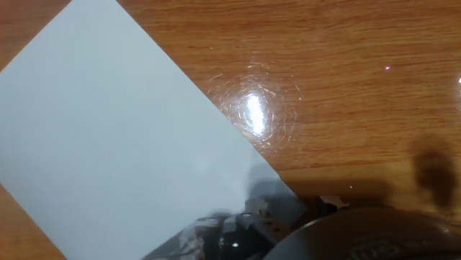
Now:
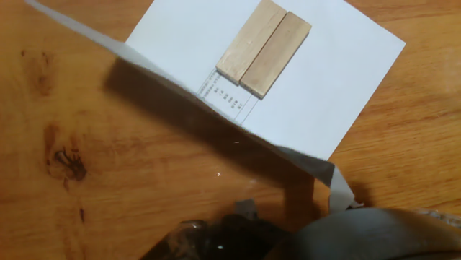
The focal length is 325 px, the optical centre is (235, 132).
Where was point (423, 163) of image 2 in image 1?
out of view
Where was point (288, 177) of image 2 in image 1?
out of view
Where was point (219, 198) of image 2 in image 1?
out of view
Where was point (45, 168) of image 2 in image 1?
out of view
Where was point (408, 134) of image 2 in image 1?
out of view
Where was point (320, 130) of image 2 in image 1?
out of view
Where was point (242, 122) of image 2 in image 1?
out of view
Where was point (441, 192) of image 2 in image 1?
out of view
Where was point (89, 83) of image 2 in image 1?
out of view
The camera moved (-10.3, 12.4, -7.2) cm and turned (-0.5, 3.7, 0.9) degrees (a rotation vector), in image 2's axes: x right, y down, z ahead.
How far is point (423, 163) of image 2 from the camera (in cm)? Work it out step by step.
Match in image 1: out of view, so can't triangulate
Estimated depth ≈ 29.0 cm
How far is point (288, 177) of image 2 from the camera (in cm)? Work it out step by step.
Match in image 1: out of view, so can't triangulate
Estimated depth ≈ 29.1 cm
